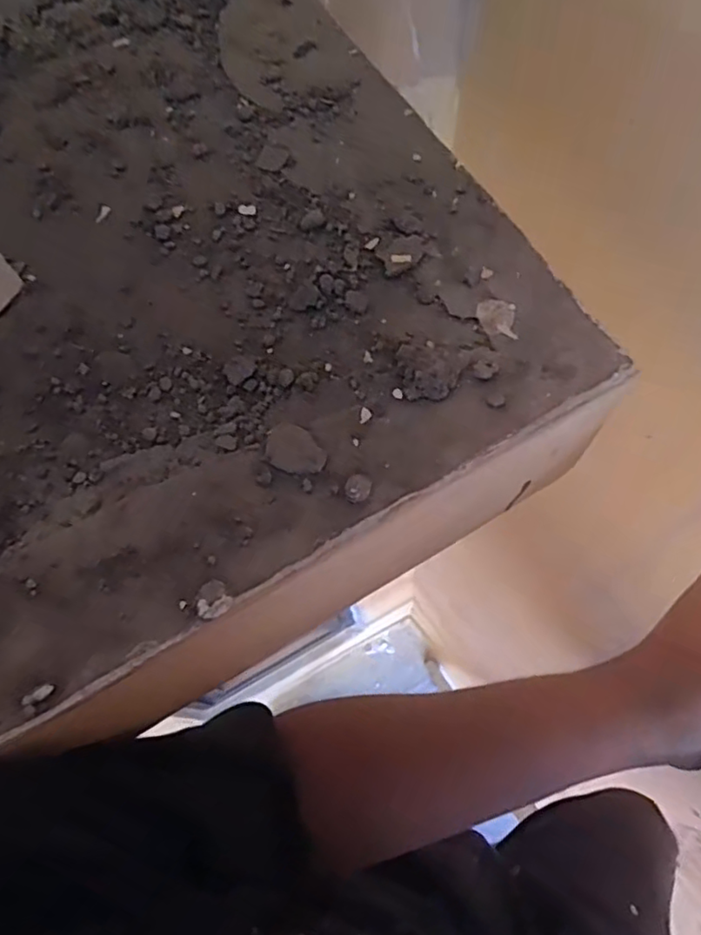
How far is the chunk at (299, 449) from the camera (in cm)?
23.2
